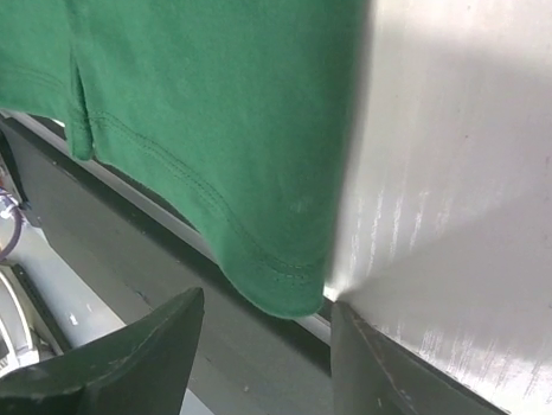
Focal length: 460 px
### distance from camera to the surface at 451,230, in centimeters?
11.1 centimeters.

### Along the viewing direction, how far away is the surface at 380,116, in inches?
4.3 inches.

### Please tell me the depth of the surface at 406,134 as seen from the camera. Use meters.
0.107 meters.

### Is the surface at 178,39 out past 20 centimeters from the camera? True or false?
False.

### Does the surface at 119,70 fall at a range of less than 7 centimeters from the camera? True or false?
False.

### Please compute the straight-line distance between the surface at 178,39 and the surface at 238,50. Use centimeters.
2.6 centimeters.

